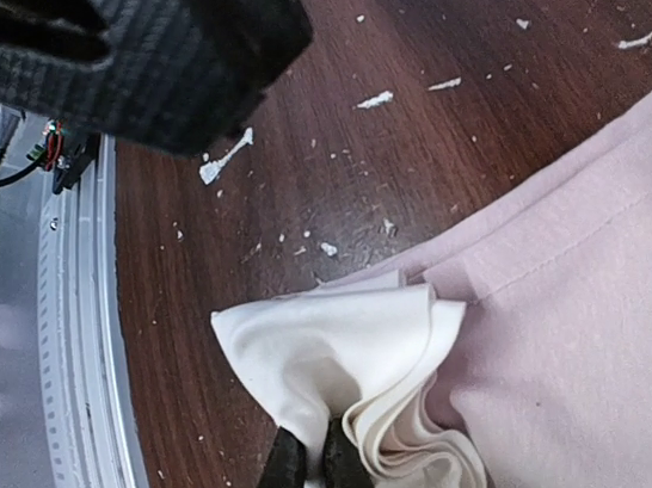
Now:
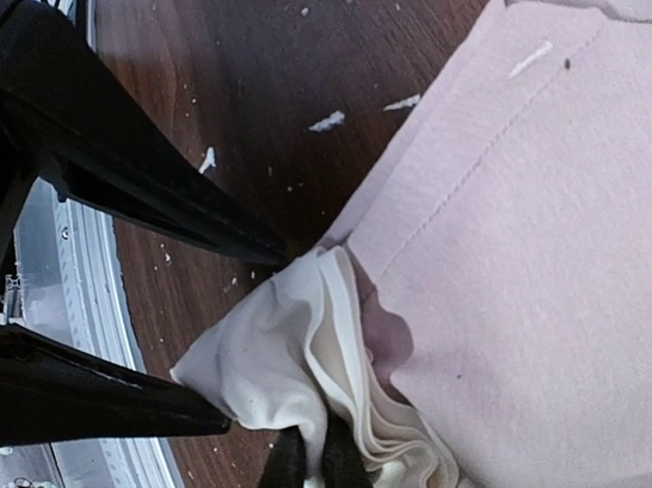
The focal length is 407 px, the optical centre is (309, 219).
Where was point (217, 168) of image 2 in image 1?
[254, 145]
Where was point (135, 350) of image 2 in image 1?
[117, 337]
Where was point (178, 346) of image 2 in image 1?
[175, 325]
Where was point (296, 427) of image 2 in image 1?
moved
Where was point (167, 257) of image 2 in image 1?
[180, 234]
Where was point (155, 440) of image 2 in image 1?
[123, 438]
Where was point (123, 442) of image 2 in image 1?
[80, 444]
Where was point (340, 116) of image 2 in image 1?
[389, 95]
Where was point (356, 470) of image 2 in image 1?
on the gripper
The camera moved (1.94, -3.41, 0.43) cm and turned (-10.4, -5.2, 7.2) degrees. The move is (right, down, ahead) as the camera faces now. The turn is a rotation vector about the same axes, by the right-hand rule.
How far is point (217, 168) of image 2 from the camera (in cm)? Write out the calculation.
Match in image 1: (254, 145)
Lens distortion: small
With the camera's turn undone = (254, 145) rotated by (10.4, 5.2, -7.2) degrees = (276, 72)
Parallax in y = 72 - 168 = -96 px
Pixels from centre = 72 - 219 = -147 px
Depth = (focal length × move down - pixels from centre × move ahead) / parallax = (407 × (-3.41) - (-147) × 0.43) / (-96) = (-1387.87 - (-63.21)) / (-96) = -1324.66 / (-96) = 13.8 cm
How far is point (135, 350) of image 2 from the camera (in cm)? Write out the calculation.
Match in image 1: (117, 337)
Lens distortion: too large to triangulate
Estimated depth ≈ 19.6 cm
